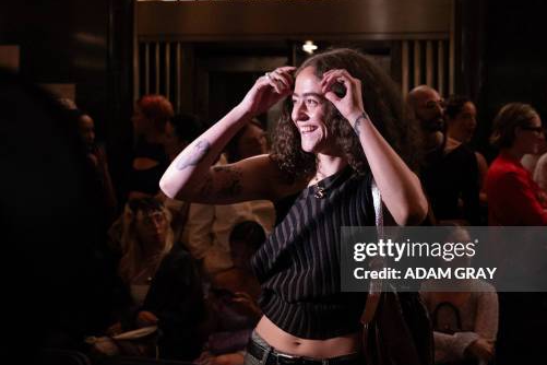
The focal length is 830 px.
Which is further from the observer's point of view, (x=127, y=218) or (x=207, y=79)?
(x=207, y=79)

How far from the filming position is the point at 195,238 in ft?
12.2

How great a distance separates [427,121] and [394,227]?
1721 millimetres

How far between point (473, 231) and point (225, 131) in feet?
5.65

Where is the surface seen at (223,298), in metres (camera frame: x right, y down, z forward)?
(-0.20, 0.45, 3.25)

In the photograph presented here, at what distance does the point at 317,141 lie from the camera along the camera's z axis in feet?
5.25

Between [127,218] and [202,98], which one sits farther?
[202,98]

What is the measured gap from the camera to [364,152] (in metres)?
1.56

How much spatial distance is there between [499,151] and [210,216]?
129 cm

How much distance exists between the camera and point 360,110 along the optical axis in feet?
5.09

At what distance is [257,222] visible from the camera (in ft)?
11.4

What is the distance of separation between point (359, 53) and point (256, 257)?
47 cm

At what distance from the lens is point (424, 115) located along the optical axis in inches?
126

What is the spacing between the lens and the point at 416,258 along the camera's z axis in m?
2.53

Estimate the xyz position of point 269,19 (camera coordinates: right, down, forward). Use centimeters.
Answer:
(-3, -117, 598)

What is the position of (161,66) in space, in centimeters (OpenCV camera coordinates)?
(-84, -87, 621)

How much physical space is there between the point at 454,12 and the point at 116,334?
3470 millimetres

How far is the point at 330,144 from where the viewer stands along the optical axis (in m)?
1.61

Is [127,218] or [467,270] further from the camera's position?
[127,218]

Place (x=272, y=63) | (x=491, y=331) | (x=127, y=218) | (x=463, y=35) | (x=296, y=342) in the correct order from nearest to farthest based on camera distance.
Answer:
(x=296, y=342) → (x=491, y=331) → (x=127, y=218) → (x=463, y=35) → (x=272, y=63)

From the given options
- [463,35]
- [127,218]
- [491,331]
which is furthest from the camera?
[463,35]

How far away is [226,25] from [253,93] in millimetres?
4513

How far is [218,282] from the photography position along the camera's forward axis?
3.36 metres
